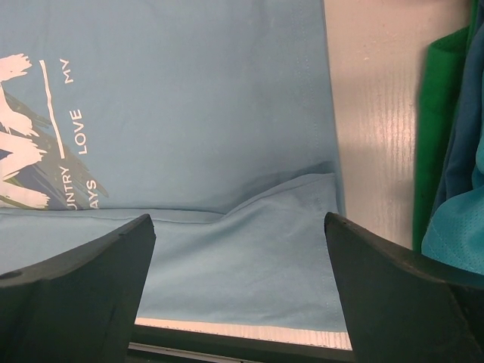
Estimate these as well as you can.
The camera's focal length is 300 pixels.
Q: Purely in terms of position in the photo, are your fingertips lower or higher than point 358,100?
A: The fingertips are lower in the photo.
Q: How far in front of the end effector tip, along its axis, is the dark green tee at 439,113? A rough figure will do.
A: Estimated 7 centimeters.
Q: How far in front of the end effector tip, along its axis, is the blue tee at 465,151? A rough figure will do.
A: Estimated 3 centimeters.
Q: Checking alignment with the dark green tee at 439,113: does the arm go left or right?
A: Hmm, right.
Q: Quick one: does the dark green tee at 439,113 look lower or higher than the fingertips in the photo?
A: In the photo, the dark green tee at 439,113 appears higher than the fingertips.
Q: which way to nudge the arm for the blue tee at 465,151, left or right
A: It's right for the blue tee at 465,151.
